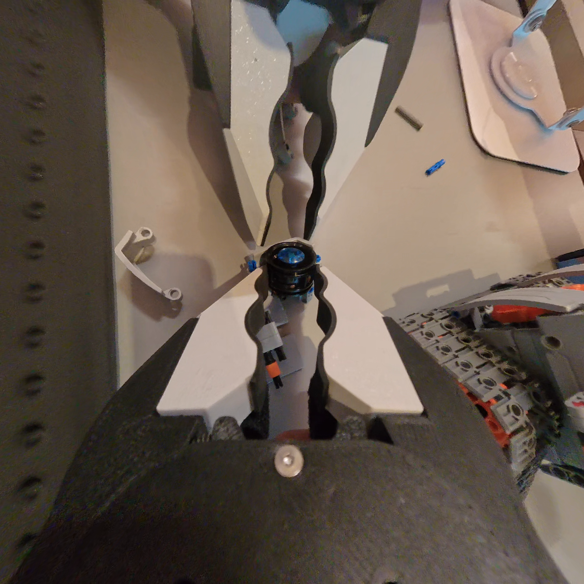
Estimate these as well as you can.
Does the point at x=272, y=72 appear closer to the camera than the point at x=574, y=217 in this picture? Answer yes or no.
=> yes
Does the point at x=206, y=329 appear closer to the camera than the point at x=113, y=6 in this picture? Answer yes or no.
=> yes
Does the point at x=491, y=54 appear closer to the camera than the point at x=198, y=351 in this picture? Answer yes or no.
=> no
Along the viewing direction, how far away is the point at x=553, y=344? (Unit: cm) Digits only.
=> 11.3
